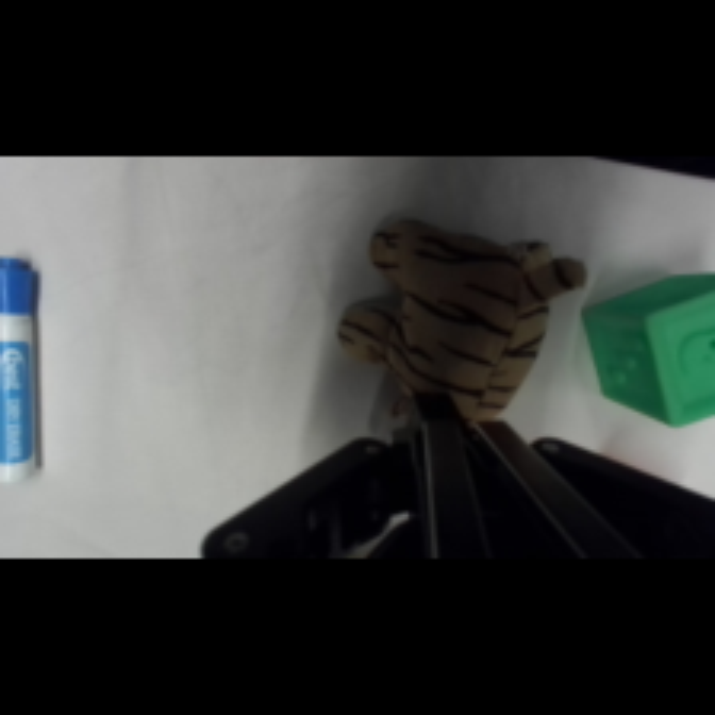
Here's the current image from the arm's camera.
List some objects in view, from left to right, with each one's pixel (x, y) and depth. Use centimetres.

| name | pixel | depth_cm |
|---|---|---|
| blue and white marker | [17, 282] | 20.7 |
| green block | [652, 346] | 18.0 |

